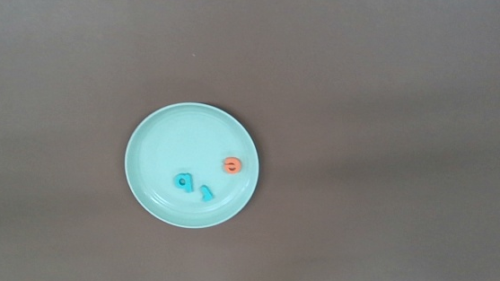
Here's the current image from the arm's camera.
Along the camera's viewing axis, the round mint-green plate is 20 inches out.
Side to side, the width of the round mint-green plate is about 8 inches.
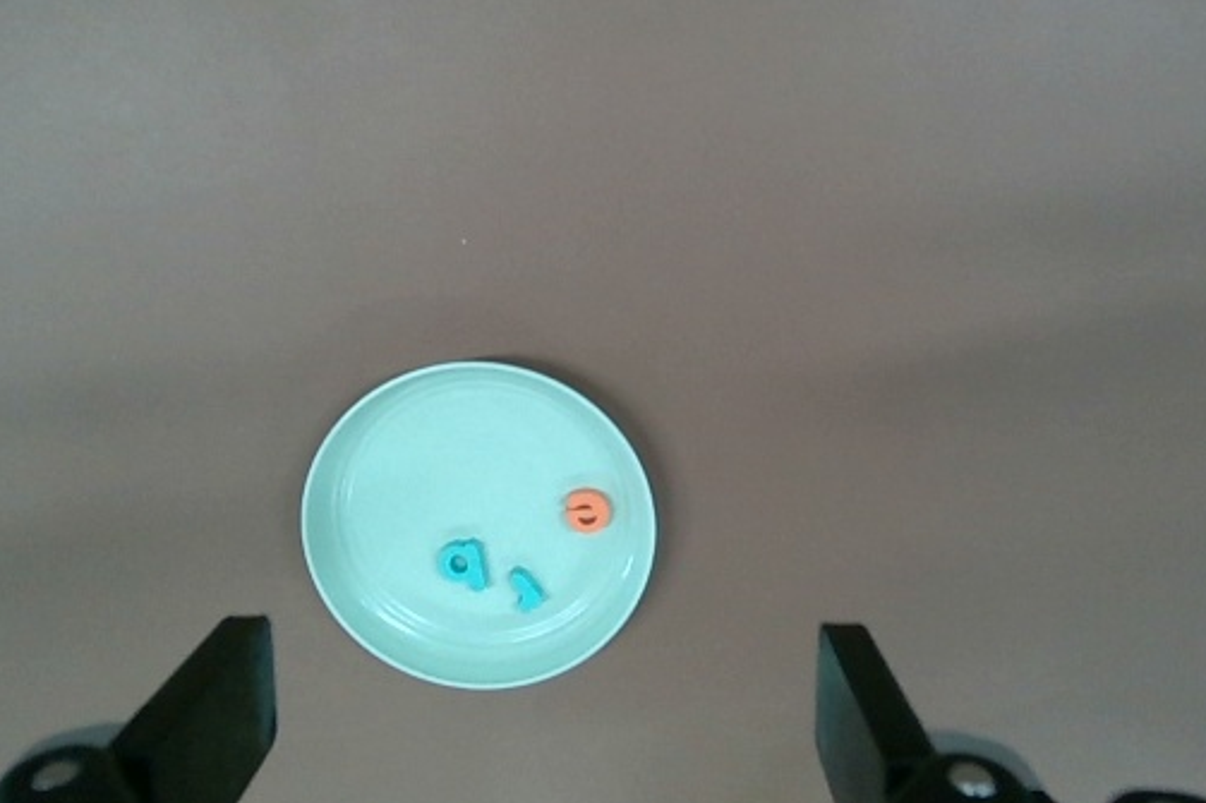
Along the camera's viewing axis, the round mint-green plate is 21 inches out.
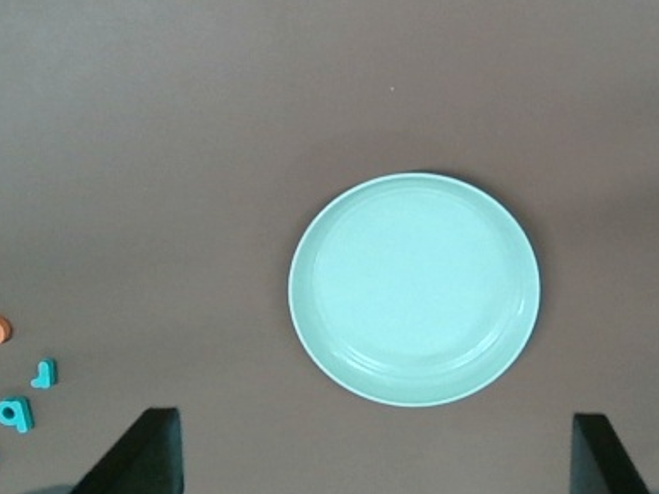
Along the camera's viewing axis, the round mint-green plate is 21 inches out.
